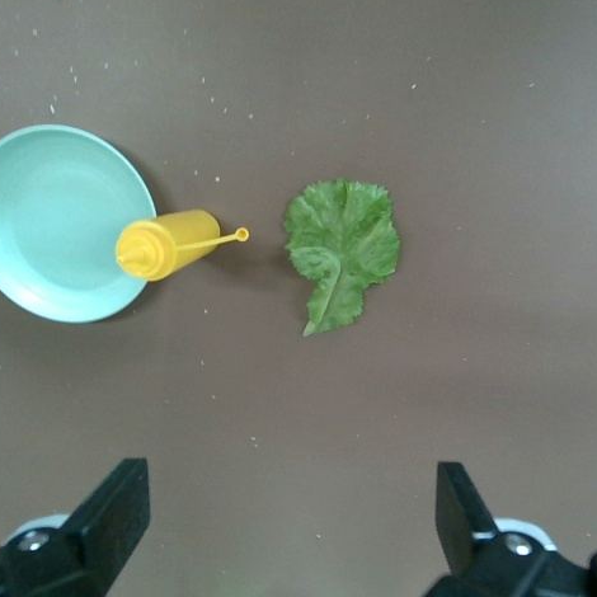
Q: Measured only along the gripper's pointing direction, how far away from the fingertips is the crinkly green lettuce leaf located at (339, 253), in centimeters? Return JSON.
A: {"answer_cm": 35.5}
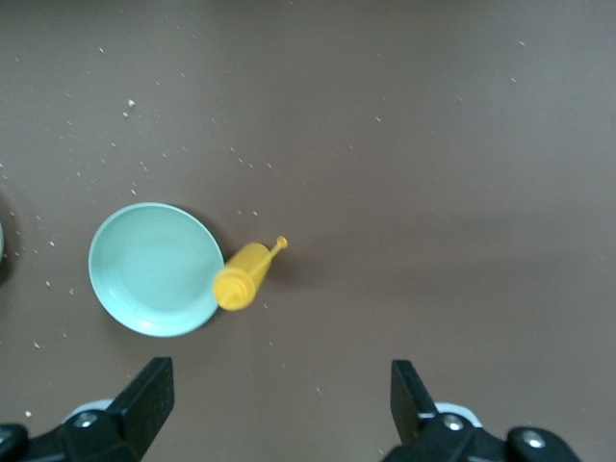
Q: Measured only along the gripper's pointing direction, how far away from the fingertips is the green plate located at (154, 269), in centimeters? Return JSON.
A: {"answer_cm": 38.9}
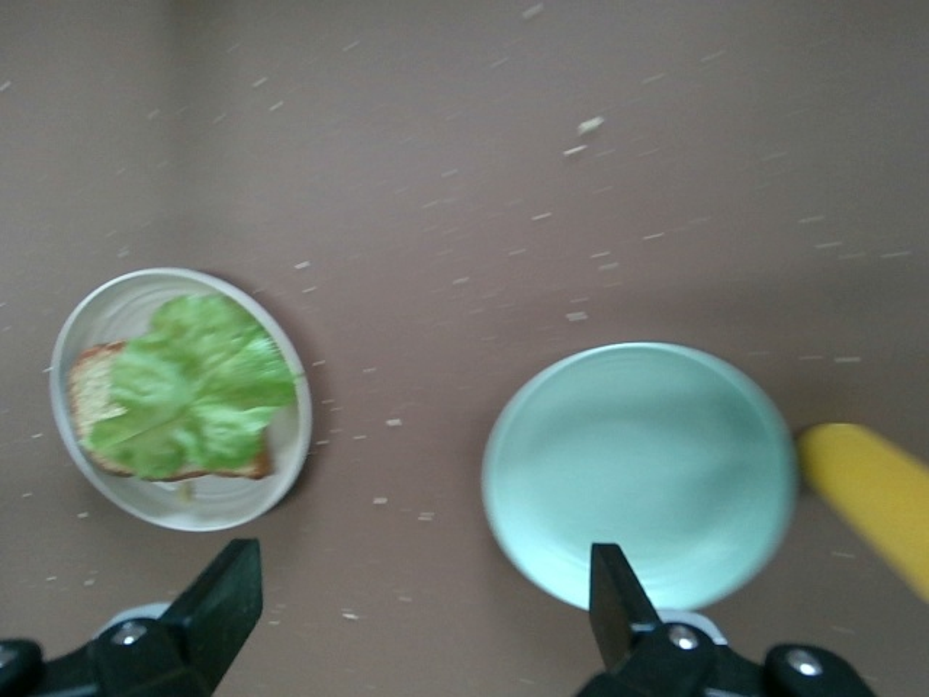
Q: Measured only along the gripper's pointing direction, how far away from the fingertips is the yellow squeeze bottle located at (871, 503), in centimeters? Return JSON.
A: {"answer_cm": 12.3}
